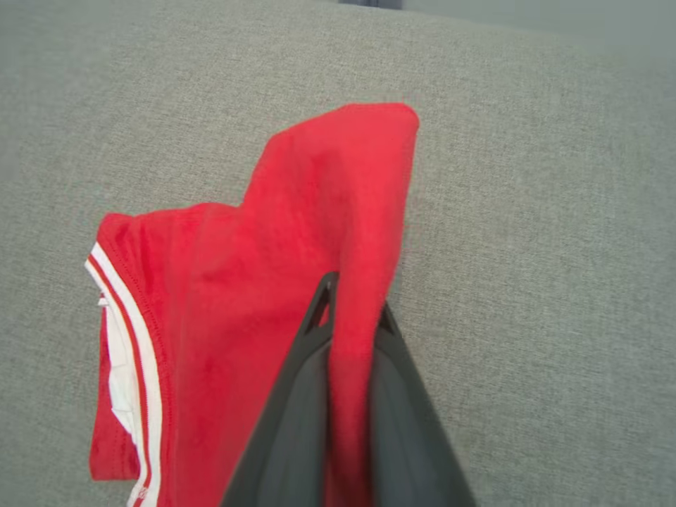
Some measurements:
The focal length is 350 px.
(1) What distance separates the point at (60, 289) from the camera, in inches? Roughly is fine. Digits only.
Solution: 8
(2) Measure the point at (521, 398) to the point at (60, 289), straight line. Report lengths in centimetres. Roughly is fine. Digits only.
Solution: 29
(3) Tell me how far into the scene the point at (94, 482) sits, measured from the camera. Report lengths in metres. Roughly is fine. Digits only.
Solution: 0.19
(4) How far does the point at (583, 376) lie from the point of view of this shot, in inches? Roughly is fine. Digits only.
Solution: 8
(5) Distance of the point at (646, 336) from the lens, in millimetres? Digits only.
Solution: 202
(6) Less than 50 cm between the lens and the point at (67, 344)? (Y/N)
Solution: Y
